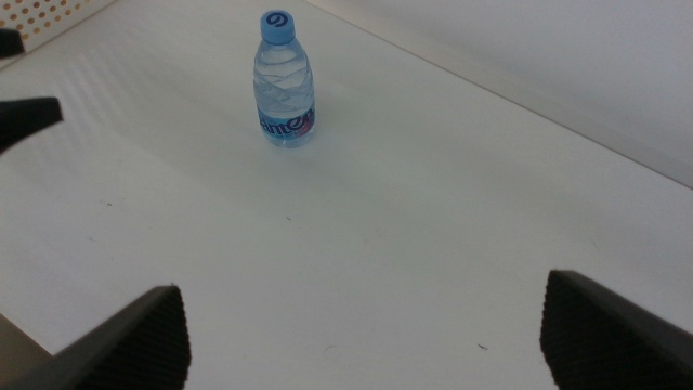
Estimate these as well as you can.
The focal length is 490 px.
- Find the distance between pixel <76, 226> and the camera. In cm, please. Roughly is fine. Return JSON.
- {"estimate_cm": 52}
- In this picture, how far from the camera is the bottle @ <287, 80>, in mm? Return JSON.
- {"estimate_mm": 508}
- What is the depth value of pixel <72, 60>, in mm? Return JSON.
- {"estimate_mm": 629}
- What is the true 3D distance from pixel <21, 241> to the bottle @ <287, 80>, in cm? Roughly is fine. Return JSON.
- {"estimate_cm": 32}
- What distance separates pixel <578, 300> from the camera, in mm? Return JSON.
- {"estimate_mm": 100}
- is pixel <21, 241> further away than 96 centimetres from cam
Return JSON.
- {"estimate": false}
